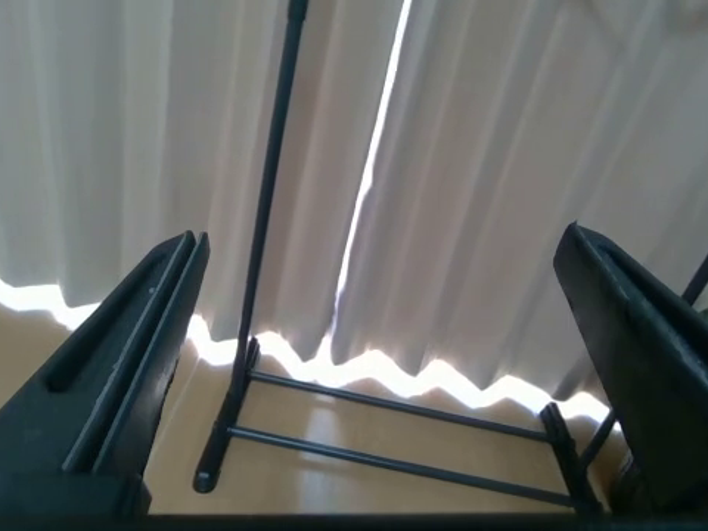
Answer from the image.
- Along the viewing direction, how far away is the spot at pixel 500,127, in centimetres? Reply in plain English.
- From where the picture was taken, the spot at pixel 500,127 is about 90.4 centimetres away.
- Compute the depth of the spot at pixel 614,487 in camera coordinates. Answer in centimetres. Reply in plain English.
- The spot at pixel 614,487 sits 98.6 centimetres from the camera.
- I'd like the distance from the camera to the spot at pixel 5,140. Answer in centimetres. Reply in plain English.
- In camera coordinates, the spot at pixel 5,140 has a depth of 96.7 centimetres.
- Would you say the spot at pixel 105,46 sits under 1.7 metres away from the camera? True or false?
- True
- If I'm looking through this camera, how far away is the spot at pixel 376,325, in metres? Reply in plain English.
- The spot at pixel 376,325 appears at a camera distance of 1.138 metres.
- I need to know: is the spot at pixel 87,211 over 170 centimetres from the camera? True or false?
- False
